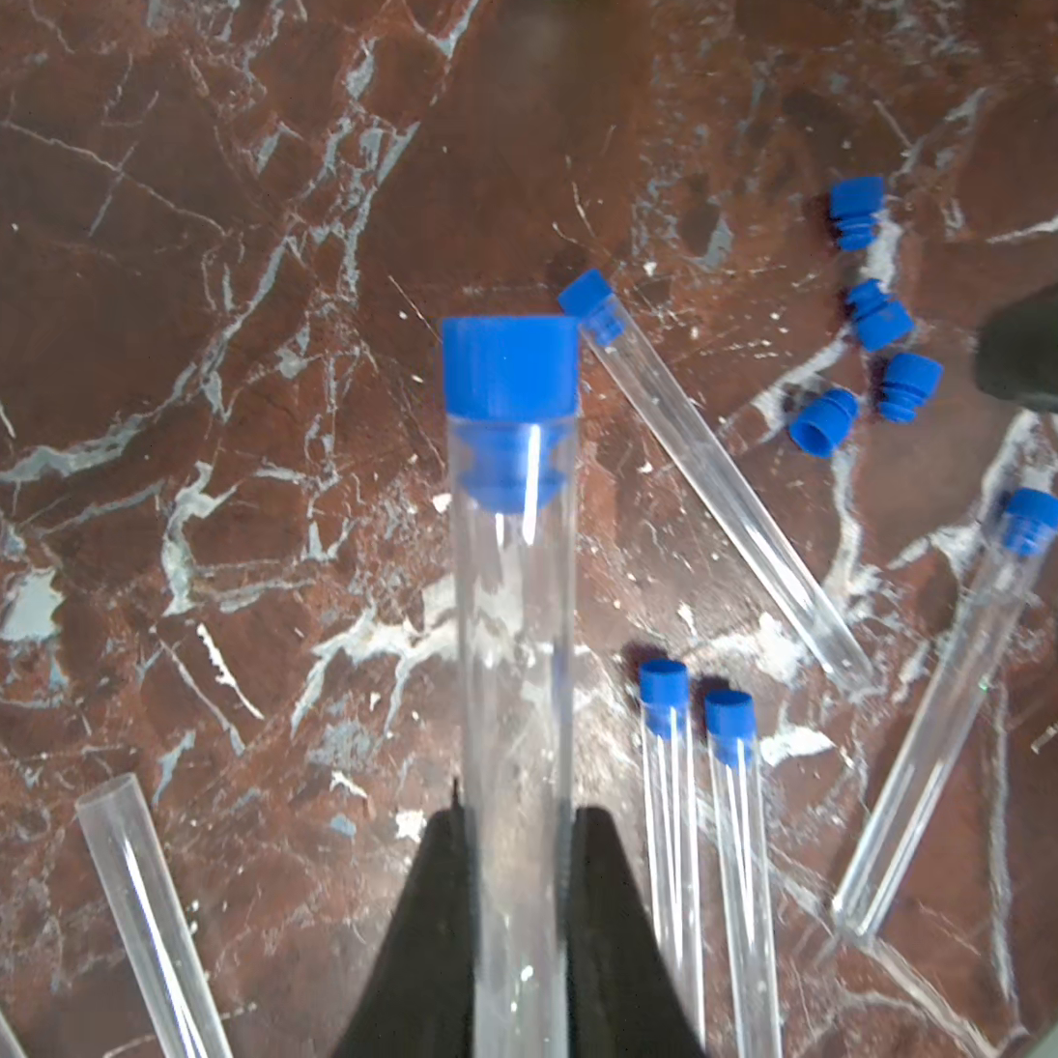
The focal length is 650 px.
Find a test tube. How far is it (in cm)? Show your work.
Position in the image: (1014, 553)
Edges: (852, 934), (1040, 491)
Size in the image = √((1040 − 852)² + (934 − 491)²) = 481 px
True size ≈ 16.1 cm
Depth = focal length × true size / size in the image = 650 × 16.1 / 481 = 21.8 cm
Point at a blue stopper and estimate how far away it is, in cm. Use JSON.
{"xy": [820, 427], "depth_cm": 21.1}
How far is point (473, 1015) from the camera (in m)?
0.070
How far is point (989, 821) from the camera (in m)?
0.242
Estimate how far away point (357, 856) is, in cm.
20.1
